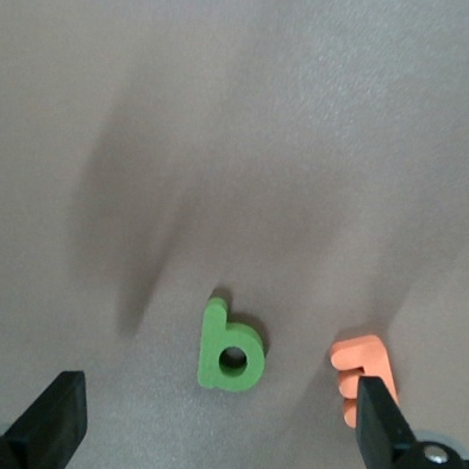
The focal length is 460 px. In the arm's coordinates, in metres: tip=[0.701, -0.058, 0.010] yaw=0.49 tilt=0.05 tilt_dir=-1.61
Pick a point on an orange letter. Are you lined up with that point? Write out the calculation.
Orange letter: at (371, 355)
Where the gripper would land: (224, 387)
Gap right in the picture ~ 0.055 m
Gap up in the picture ~ 0.012 m
Picture right, in the arm's axes = (cos(yaw), sin(yaw)) = (cos(0.49), sin(0.49)) = (0.882, 0.471)
Picture up, in the arm's axes = (-sin(yaw), cos(yaw)) = (-0.471, 0.882)
Move = gap right * picture right + gap up * picture up = 0.055 * (0.882, 0.471) + 0.012 * (-0.471, 0.882) = (0.043, 0.036) m
New position = tip + move = (0.701, -0.058) + (0.043, 0.036) = (0.744, -0.022) m
Distance to move = sqrt(0.043**2 + 0.036**2) = 0.056 m
Lined up (within 0.02 m)? 0.056 >= 0.02, so no
